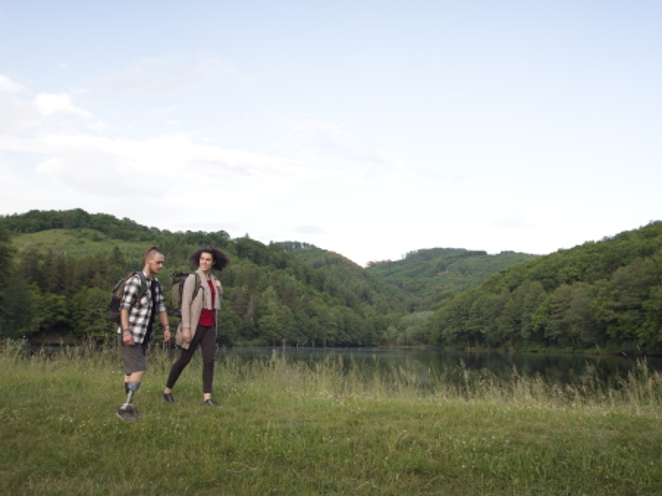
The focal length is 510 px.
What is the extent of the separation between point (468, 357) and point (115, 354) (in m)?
52.5

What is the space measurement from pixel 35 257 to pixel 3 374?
6945cm

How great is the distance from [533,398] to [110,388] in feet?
26.3

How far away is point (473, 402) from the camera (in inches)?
341

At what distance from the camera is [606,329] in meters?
60.1

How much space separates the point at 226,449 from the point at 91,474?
49.6 inches

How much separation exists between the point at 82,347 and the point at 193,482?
39.7 ft

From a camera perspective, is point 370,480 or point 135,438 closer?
point 370,480

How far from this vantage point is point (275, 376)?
1101 centimetres

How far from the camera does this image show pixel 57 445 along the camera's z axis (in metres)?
5.45

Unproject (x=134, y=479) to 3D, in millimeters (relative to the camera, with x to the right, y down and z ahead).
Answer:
(-1695, 2003, 4528)

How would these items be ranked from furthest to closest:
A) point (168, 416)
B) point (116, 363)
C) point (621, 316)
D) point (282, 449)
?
point (621, 316) → point (116, 363) → point (168, 416) → point (282, 449)

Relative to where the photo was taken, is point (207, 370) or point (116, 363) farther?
point (116, 363)

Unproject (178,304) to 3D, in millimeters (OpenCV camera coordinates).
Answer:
(-2231, 832, 7648)

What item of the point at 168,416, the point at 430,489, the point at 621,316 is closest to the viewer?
the point at 430,489

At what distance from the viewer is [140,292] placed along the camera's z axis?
7114 millimetres

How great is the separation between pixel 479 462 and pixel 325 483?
157 cm

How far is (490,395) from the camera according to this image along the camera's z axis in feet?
33.6

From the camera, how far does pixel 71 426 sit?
6.13 meters

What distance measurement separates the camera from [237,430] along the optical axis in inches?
237

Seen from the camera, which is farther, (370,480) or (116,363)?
(116,363)

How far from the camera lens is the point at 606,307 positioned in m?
60.6

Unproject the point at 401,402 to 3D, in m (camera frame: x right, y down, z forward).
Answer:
(1.14, 2.49, 8.15)
